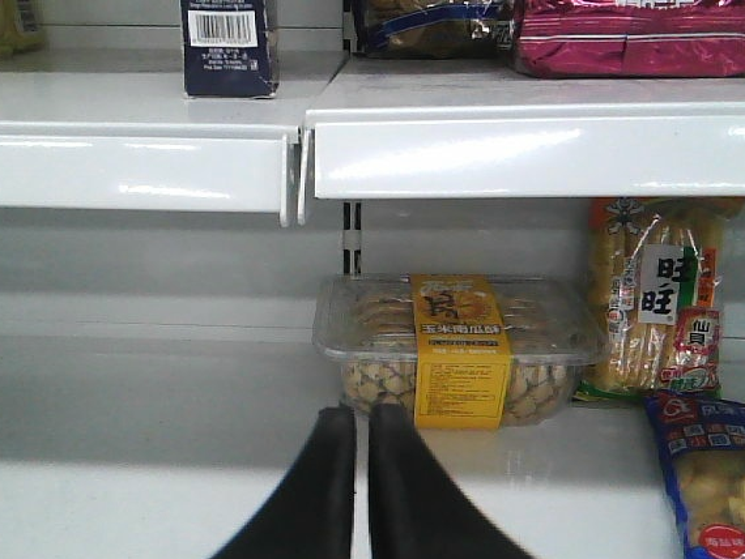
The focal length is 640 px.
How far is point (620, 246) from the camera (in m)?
0.590
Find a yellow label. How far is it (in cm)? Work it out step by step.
Position in the image: (456, 345)
Opposite edges: (417, 353), (509, 351)
Apparent size = sqrt((509 - 417)^2 + (353 - 351)^2) = 92 px
Real size ≈ 7.5 cm
Depth = focal length * real size / apparent size = 640 * 7.5 / 92 = 52.2 cm
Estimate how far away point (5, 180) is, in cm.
27.4
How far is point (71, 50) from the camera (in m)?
0.558
